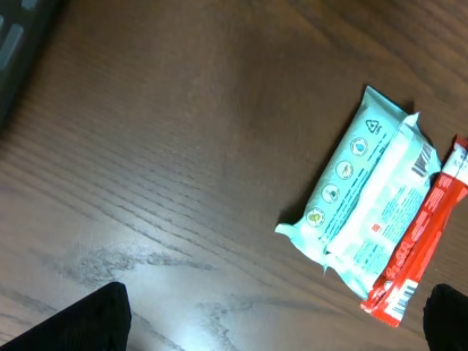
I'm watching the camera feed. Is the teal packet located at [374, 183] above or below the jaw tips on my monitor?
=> Above.
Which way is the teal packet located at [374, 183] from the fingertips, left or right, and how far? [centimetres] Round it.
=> Right: 7 centimetres.
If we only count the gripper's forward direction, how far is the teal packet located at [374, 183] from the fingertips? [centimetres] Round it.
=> 15 centimetres.
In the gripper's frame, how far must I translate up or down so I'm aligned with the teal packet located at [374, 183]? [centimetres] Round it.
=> Down: 5 centimetres.
